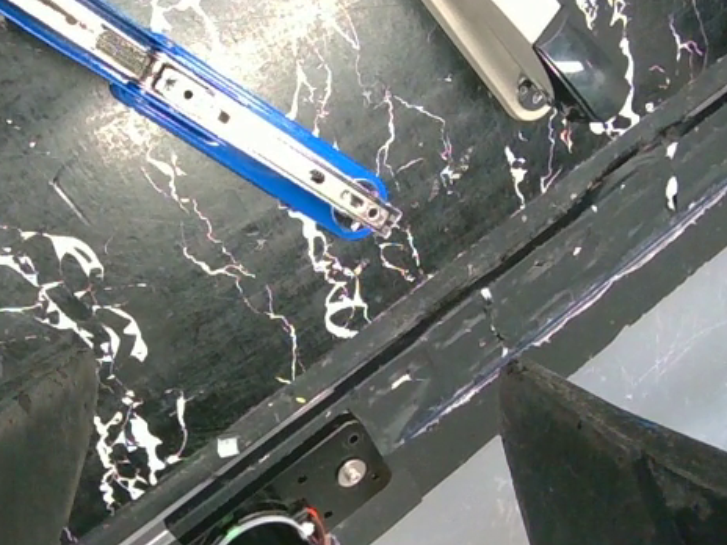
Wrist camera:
- the depth at the surface at (143, 188) in centimetres? A rough figure will do. Answer in JSON.
- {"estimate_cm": 30}
- For this image, determine the depth of the surface at (574, 198). Use centimetres. A rough figure will do. Answer in JSON.
- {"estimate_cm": 45}
- camera distance: the surface at (705, 317) less than the surface at (90, 146)? Answer in JSON.
- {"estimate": false}
- What is the Euclidean distance between the surface at (574, 505) and the surface at (574, 198) in centimetres? A rough figure will do. Answer in JSON.
- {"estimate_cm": 37}
- Guess how far the surface at (691, 350) is from the lens. Use centimetres. A rough figure will do. Answer in JSON.
- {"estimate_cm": 59}
